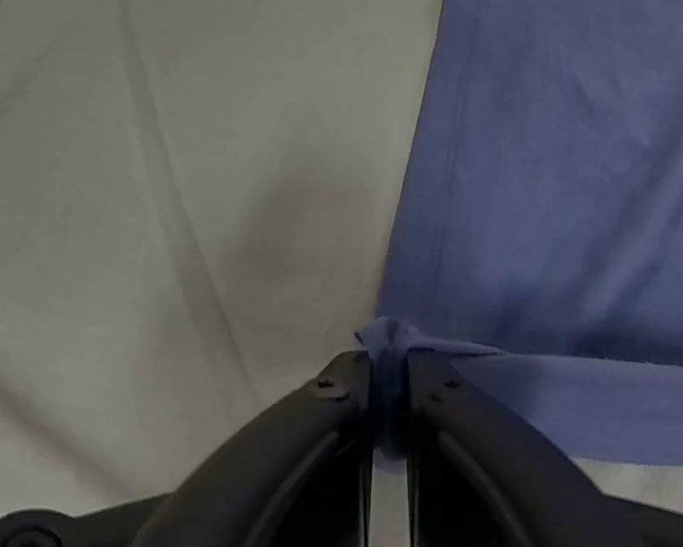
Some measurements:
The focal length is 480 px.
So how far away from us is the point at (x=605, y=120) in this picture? About 8.7 in.
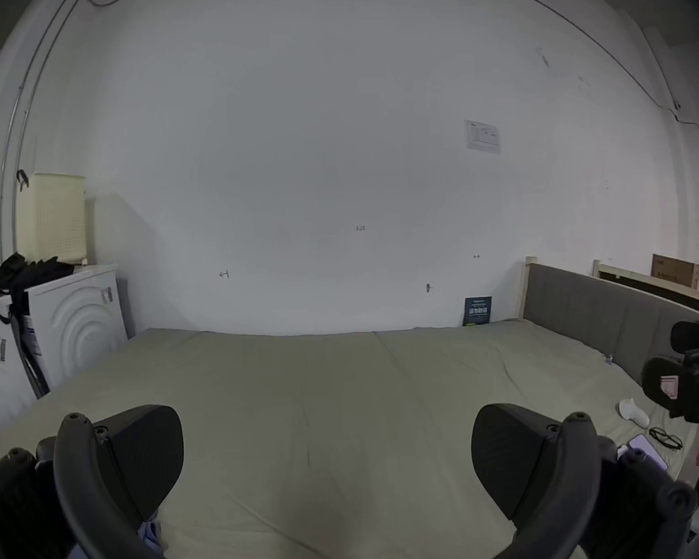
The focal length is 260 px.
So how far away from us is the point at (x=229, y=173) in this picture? About 41.2 in.
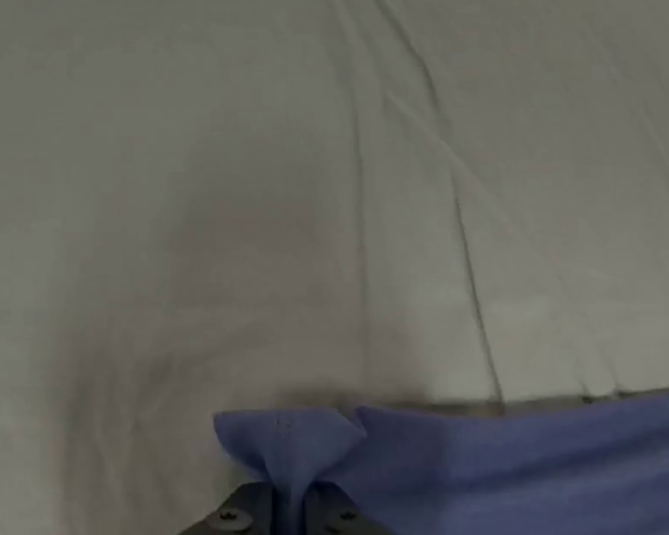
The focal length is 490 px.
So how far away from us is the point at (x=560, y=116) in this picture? About 8.3 in.
